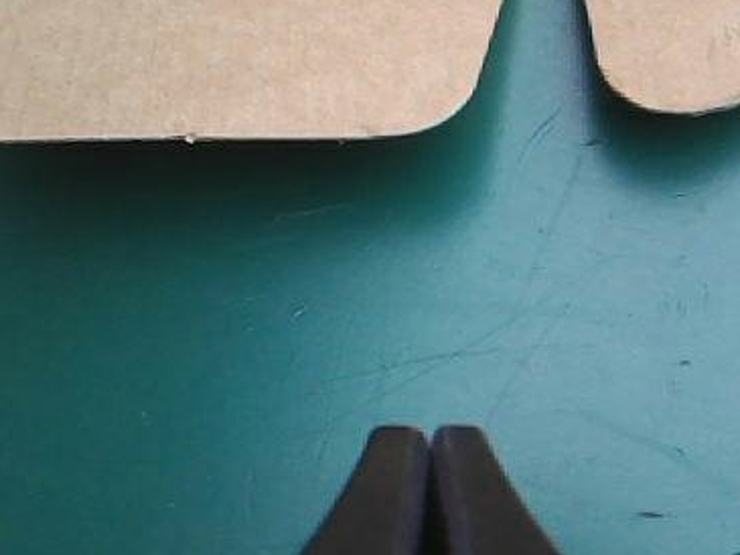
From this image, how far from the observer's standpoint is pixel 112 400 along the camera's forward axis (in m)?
0.24

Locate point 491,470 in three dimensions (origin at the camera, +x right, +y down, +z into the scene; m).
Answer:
(0.013, 0.020, 0.106)

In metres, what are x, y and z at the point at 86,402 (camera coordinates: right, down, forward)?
(-0.068, 0.030, 0.245)

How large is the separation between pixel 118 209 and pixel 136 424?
0.06m

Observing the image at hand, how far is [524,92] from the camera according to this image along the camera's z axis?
0.25 metres

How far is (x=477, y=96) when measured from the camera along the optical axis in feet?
0.83

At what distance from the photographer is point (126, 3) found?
23.9 cm

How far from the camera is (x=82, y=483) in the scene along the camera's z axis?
239 millimetres

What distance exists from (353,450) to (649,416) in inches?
2.64

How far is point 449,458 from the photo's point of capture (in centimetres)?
10.8

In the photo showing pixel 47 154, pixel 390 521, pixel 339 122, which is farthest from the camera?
pixel 47 154

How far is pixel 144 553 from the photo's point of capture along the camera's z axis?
23.2 cm

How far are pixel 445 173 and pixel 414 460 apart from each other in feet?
0.49

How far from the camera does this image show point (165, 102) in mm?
224

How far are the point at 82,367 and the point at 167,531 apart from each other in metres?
0.05

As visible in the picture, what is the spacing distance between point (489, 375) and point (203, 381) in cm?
6.8

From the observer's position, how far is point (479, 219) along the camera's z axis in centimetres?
24.3

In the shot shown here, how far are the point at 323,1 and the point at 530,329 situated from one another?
9.3 centimetres

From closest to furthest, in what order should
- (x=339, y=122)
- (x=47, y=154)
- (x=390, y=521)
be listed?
(x=390, y=521), (x=339, y=122), (x=47, y=154)

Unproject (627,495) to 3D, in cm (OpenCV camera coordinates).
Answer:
(5.6, 4.7, 21.9)

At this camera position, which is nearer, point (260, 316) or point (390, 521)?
point (390, 521)

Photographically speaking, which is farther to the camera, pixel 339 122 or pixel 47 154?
pixel 47 154
